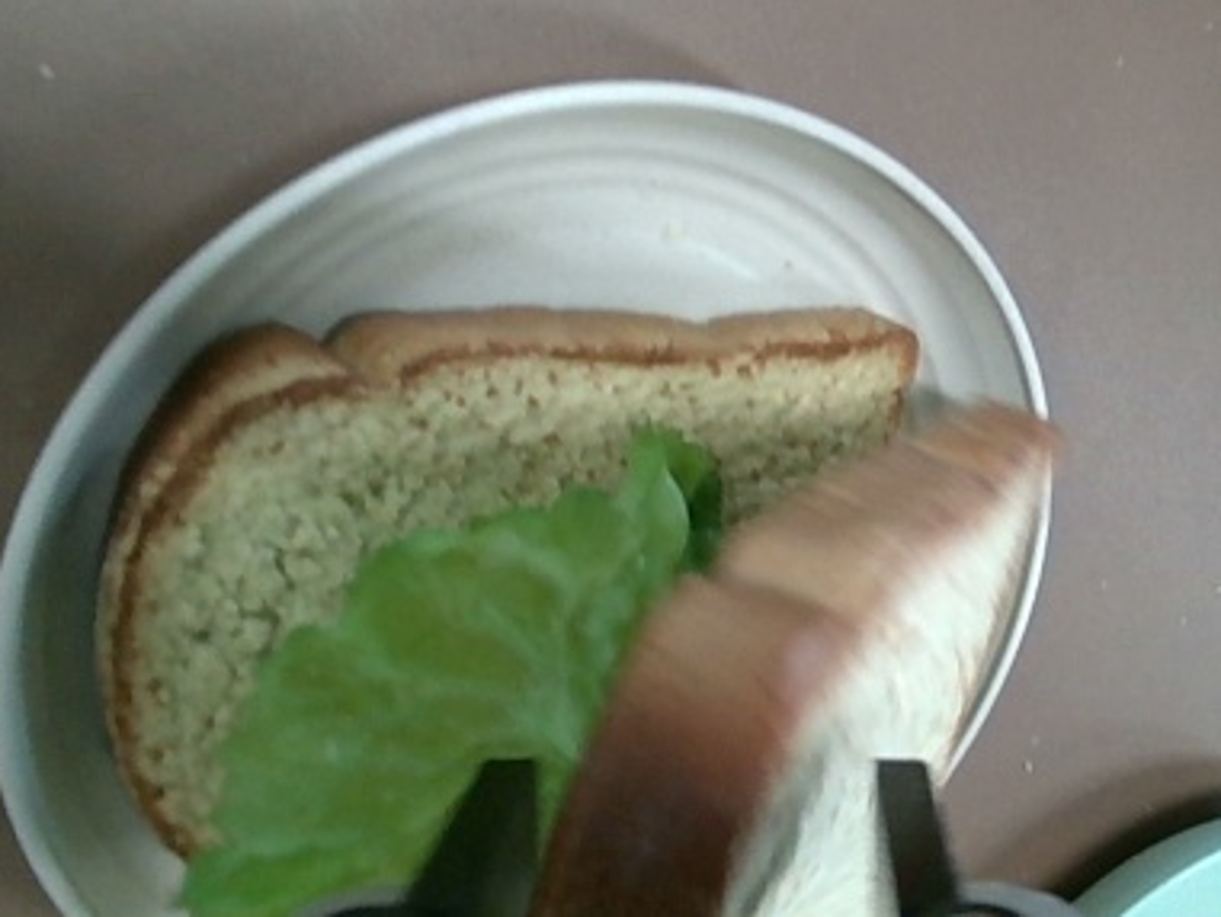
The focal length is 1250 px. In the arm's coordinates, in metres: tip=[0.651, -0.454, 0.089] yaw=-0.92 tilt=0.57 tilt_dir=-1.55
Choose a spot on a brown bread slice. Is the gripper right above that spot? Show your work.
Brown bread slice: pixel (392, 476)
Going straight down, the gripper lands at: (705, 827)
Error right in the picture ≈ -0.024 m
Error up in the picture ≈ 0.027 m
Picture right, in the arm's axes = (cos(yaw), sin(yaw)) = (cos(-0.92), sin(-0.92)) = (0.606, -0.796)
Picture up, in the arm's axes = (-sin(yaw), cos(yaw)) = (0.796, 0.606)
Move = error right × picture right + error up × picture up = -0.024 × (0.606, -0.796) + 0.027 × (0.796, 0.606) = (0.007, 0.035) m
Goal = tip + move = (0.651, -0.454) + (0.007, 0.035) = (0.658, -0.419) m
Distance to move = √(0.007² + 0.035²) = 0.036 m
Lined up (within 0.02 m)? 0.036 ≥ 0.02, so no
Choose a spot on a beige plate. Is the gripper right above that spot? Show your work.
Beige plate: pixel (552, 200)
Going straight down, the gripper lands at: (705, 827)
Error right in the picture ≈ 0.012 m (measured parallel to the ground, though from here the point appears left of the landing spot)
Error up in the picture ≈ 0.062 m
Picture right, in the arm's axes = (cos(yaw), sin(yaw)) = (cos(-0.92), sin(-0.92)) = (0.606, -0.796)
Picture up, in the arm's axes = (-sin(yaw), cos(yaw)) = (0.796, 0.606)
Move = error right × picture right + error up × picture up = 0.012 × (0.606, -0.796) + 0.062 × (0.796, 0.606) = (0.057, 0.028) m
Goal = tip + move = (0.651, -0.454) + (0.057, 0.028) = (0.708, -0.426) m
Distance to move = √(0.057² + 0.028²) = 0.064 m
Lined up (within 0.02 m)? 0.064 ≥ 0.02, so no
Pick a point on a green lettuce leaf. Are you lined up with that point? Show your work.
Green lettuce leaf: pixel (437, 681)
Going straight down, the gripper lands at: (705, 827)
Error right in the picture ≈ -0.027 m
Error up in the picture ≈ 0.013 m
Picture right, in the arm's axes = (cos(yaw), sin(yaw)) = (cos(-0.92), sin(-0.92)) = (0.606, -0.796)
Picture up, in the arm's axes = (-sin(yaw), cos(yaw)) = (0.796, 0.606)
Move = error right × picture right + error up × picture up = -0.027 × (0.606, -0.796) + 0.013 × (0.796, 0.606) = (-0.006, 0.029) m
Goal = tip + move = (0.651, -0.454) + (-0.006, 0.029) = (0.645, -0.425) m
Distance to move = √((-0.006)² + 0.029²) = 0.030 m
Lined up (within 0.02 m)? 0.030 ≥ 0.02, so no
